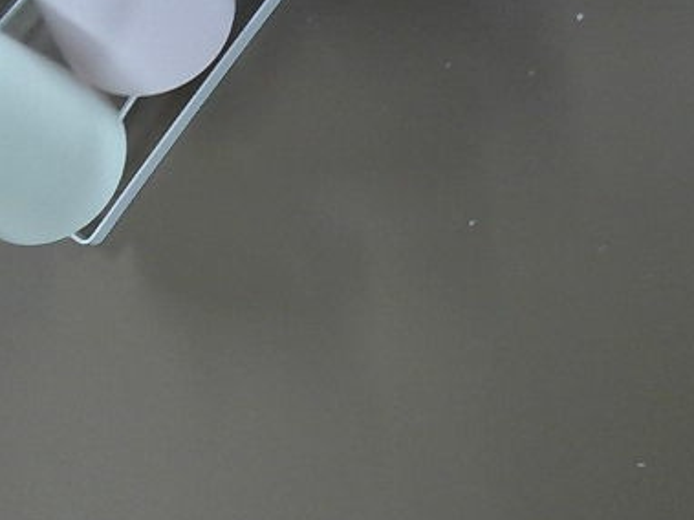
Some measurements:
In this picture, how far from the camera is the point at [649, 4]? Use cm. 40.2 centimetres
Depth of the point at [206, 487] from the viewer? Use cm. 41.6 centimetres
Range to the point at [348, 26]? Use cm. 41.5 centimetres
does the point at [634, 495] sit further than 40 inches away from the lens No
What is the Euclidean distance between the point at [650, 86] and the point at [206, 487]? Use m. 0.284 metres
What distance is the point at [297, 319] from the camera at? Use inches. 16.3 inches
